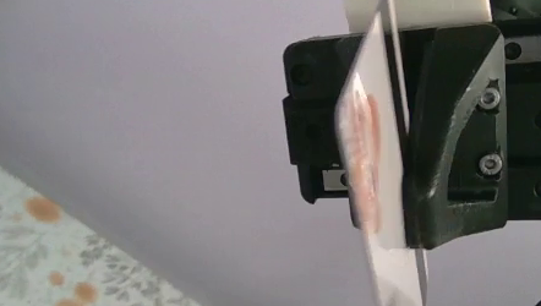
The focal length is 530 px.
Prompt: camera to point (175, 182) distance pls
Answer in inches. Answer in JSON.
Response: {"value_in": 31.7}

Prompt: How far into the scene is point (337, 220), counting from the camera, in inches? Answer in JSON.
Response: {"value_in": 30.5}

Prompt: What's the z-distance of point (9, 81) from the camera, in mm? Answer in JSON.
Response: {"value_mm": 806}

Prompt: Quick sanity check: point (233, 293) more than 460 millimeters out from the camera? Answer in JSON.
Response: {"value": true}

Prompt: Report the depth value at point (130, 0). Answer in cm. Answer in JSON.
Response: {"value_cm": 73.7}

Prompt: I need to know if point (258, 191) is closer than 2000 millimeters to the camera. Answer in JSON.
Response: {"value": true}

